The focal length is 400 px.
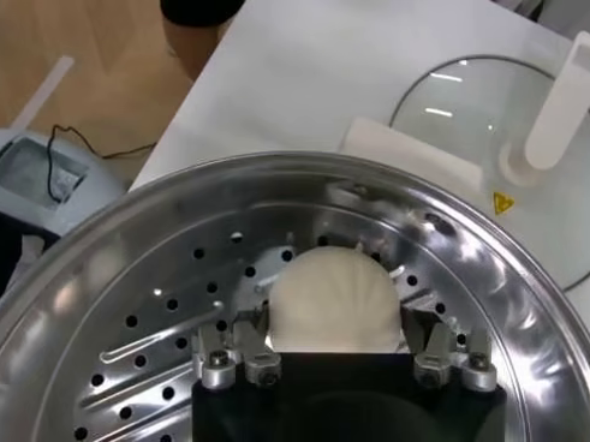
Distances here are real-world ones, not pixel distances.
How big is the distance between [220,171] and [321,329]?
4.34 inches

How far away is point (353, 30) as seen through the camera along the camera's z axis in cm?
47.4

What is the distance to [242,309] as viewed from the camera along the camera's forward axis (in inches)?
9.20

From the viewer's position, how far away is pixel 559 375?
0.18m

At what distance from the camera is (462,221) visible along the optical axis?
7.46 inches

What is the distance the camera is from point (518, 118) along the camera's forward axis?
447 millimetres

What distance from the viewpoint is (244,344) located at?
169 mm

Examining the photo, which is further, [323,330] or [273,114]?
[273,114]

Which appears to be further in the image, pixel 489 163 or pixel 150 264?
pixel 489 163

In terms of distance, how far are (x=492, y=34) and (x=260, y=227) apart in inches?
16.64

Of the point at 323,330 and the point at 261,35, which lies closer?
the point at 323,330

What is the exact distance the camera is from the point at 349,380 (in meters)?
0.15

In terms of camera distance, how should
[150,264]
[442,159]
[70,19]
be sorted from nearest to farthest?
[442,159] < [150,264] < [70,19]

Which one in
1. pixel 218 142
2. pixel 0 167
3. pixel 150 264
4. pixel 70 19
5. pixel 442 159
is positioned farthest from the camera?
pixel 70 19

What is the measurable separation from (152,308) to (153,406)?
2.11 inches

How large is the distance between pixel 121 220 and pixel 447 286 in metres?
0.18

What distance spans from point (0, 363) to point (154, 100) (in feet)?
4.02

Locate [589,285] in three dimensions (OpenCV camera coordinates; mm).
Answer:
(312, 68, 402)

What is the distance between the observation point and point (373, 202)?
0.710 feet

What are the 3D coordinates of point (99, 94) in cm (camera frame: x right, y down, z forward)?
(-60.5, -39.2, 126.6)

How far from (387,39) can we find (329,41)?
70 millimetres

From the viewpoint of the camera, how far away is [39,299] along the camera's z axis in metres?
0.17

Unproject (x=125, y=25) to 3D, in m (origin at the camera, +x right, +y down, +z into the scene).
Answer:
(-0.552, -0.637, 1.333)
